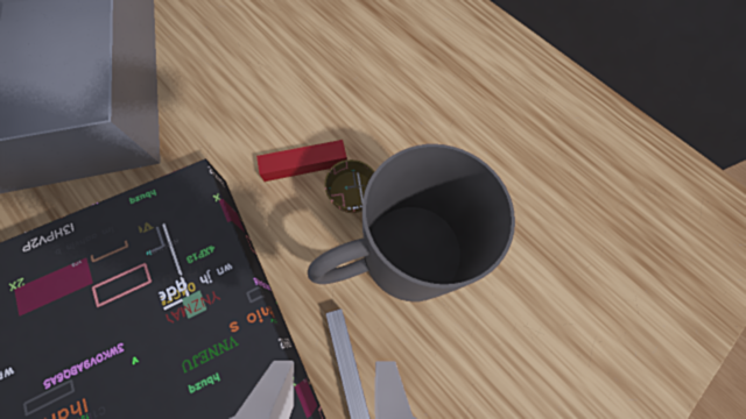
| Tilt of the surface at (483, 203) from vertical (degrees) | 1 deg |
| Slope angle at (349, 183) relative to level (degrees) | 0 deg |
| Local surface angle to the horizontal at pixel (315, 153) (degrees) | 0 deg |
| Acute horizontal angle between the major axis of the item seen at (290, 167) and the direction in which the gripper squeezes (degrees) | 14 deg |
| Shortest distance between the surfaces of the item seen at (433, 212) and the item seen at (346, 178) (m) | 0.010 metres |
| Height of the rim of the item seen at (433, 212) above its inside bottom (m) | 0.091 metres |
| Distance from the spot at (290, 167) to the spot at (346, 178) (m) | 0.046 metres |
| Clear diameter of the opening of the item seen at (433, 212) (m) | 0.075 metres |
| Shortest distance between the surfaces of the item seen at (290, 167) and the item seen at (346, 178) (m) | 0.004 metres |
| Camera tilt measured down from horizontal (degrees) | 70 deg |
